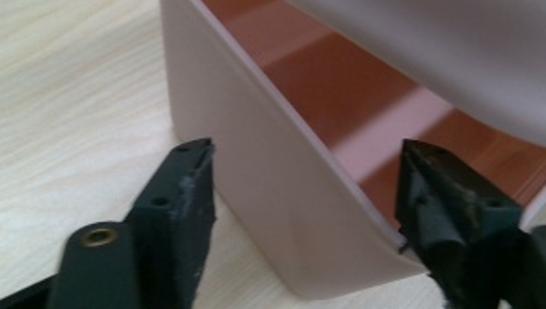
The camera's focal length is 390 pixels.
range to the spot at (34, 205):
205 millimetres
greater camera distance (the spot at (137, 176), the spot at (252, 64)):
The spot at (137, 176)
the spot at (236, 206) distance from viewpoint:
207 millimetres
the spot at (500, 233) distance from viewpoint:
70 millimetres
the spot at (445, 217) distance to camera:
80 millimetres
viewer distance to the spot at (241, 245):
217 millimetres
